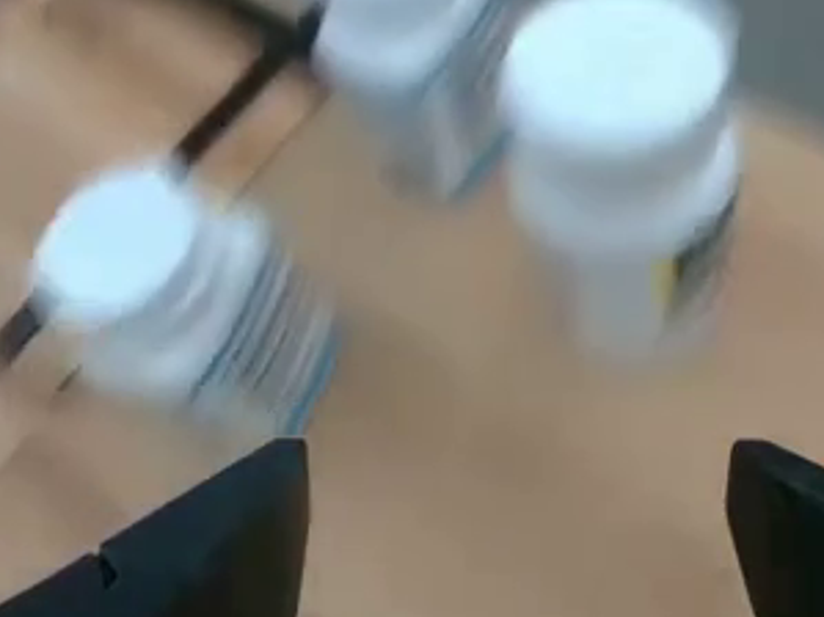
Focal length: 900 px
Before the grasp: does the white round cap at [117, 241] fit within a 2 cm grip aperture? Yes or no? no
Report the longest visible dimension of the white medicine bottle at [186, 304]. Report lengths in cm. 8.4 cm
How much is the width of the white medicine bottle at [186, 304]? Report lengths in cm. 5.0 cm
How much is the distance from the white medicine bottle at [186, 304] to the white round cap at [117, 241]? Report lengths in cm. 2.2 cm
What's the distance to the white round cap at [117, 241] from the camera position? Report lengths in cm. 19.5 cm
